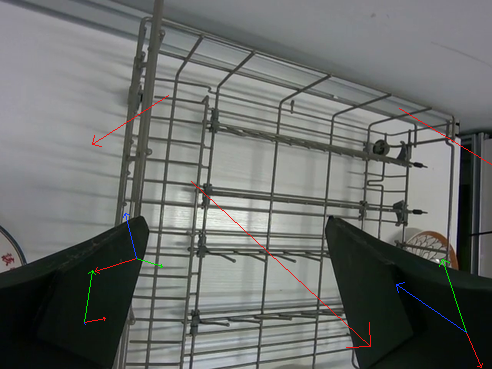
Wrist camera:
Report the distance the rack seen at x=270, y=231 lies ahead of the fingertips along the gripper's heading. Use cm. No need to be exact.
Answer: Close to 19 centimetres.
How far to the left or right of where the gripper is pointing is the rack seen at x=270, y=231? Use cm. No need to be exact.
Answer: Maybe 4 centimetres to the right.
